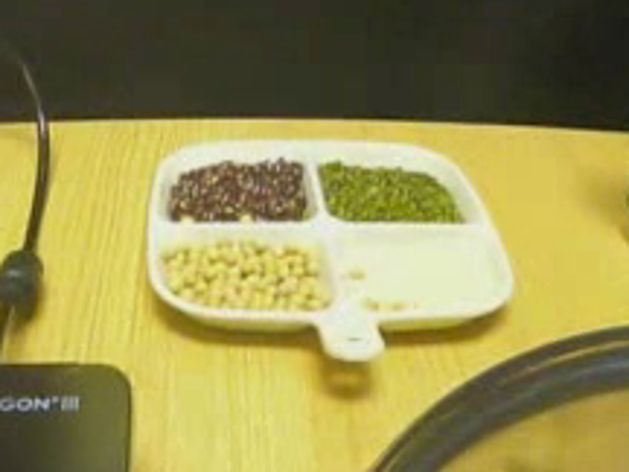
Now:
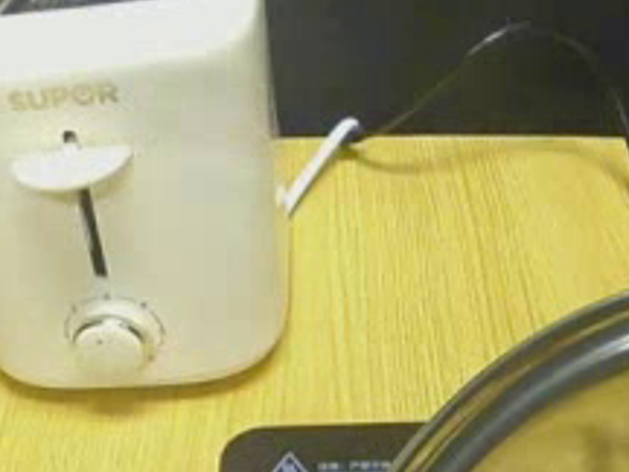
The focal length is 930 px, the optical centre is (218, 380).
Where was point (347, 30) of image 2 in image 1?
out of view
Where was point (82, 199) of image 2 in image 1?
out of view
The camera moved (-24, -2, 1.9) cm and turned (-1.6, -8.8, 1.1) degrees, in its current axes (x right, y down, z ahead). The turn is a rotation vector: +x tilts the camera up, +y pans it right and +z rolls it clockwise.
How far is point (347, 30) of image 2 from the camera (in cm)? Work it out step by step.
Same point in image 1: out of view, so can't triangulate
Depth ≈ 54.1 cm
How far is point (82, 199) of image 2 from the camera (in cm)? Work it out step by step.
Same point in image 1: out of view, so can't triangulate
Depth ≈ 28.6 cm
